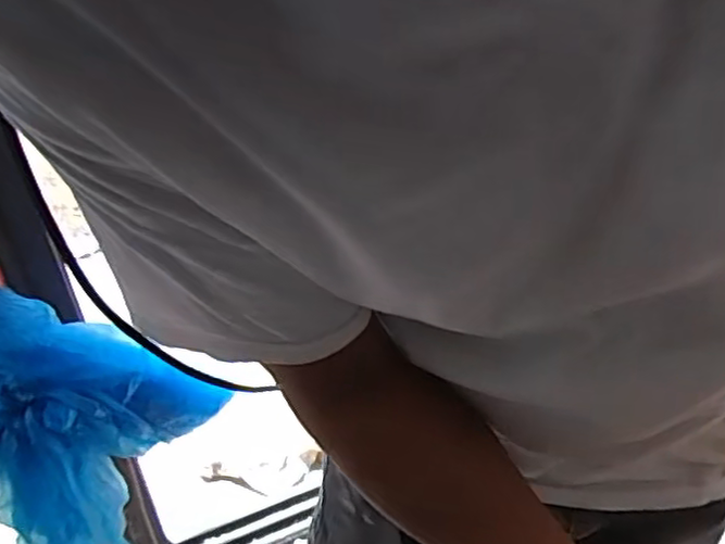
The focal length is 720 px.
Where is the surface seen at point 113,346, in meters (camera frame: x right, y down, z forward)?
(-0.262, 0.082, 0.783)

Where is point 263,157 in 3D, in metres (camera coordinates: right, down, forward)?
(-0.031, -0.035, 0.236)

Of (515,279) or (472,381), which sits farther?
(472,381)

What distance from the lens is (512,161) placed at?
240mm

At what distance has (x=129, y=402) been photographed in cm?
80.0

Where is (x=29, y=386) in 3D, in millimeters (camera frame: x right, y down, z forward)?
(-331, 117, 743)

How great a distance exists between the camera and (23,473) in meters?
0.735

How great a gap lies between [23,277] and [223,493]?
760 millimetres

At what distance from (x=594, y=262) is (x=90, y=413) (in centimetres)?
64.1

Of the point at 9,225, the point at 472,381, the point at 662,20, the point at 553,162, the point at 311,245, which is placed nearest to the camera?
the point at 662,20

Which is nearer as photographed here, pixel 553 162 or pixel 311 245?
pixel 553 162

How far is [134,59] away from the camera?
0.706 ft

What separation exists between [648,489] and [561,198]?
0.340 meters

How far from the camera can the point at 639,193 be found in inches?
9.74

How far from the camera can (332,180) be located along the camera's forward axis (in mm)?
243

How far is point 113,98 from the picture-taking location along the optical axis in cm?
22.1

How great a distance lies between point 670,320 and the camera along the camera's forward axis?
0.302 metres

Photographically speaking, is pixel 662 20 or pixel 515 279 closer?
pixel 662 20

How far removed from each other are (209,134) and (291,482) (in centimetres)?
133.1

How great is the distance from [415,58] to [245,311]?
0.544ft

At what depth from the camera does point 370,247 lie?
0.269 metres

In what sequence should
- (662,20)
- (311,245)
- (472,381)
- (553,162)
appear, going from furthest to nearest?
(472,381) > (311,245) > (553,162) > (662,20)

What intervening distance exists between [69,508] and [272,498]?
2.457 feet
